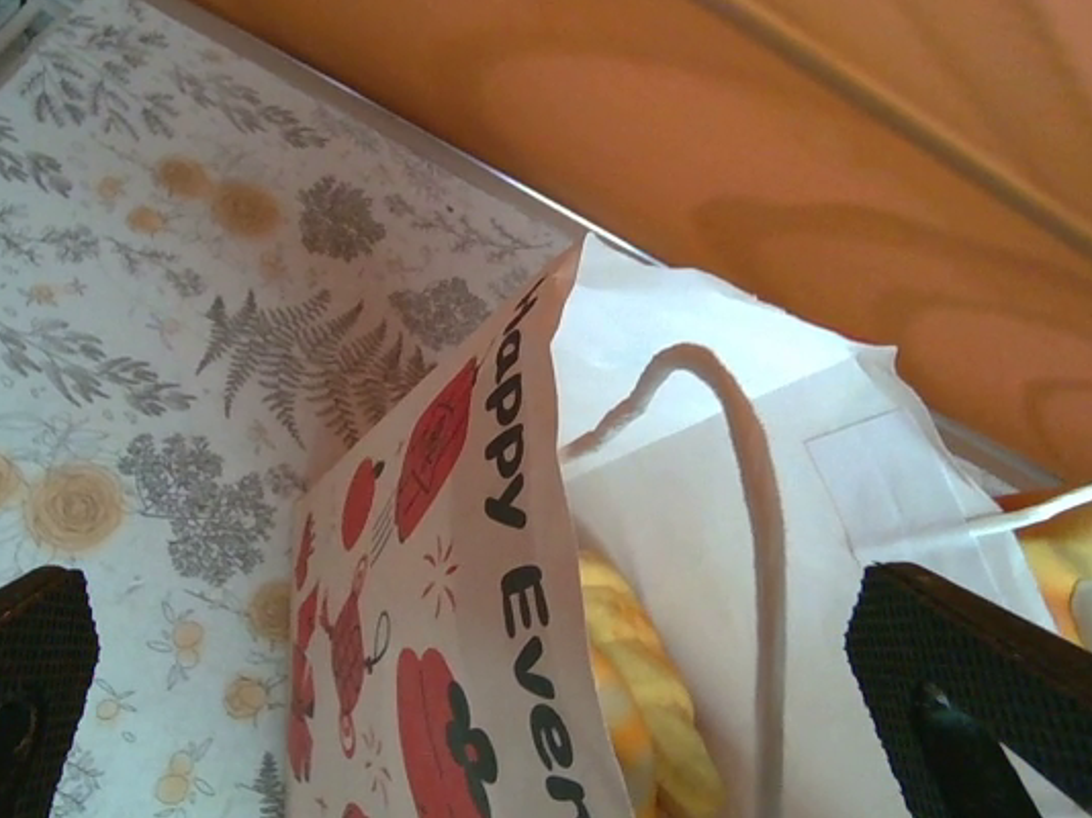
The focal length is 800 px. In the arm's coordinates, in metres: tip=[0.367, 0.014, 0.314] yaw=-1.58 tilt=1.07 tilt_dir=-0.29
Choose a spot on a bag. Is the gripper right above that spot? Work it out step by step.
Bag: at (444, 698)
Going straight down, the gripper lands at: (140, 746)
Gap right in the picture ≈ 0.047 m
Gap up in the picture ≈ 0.002 m
Picture right, in the arm's axes = (cos(yaw), sin(yaw)) = (cos(-1.58), sin(-1.58)) = (-0.009, -1.000)
Picture up, in the arm's axes = (-sin(yaw), cos(yaw)) = (1.000, -0.009)
Move = gap right · picture right + gap up · picture up = 0.047 · (-0.009, -1.000) + 0.002 · (1.000, -0.009) = (0.002, -0.047) m
Target = tip + move = (0.367, 0.014) + (0.002, -0.047) = (0.369, -0.033) m
Length of the move = √(0.002² + (-0.047)²) = 0.047 m
Lined up (within 0.02 m)? 0.047 ≥ 0.02, so no
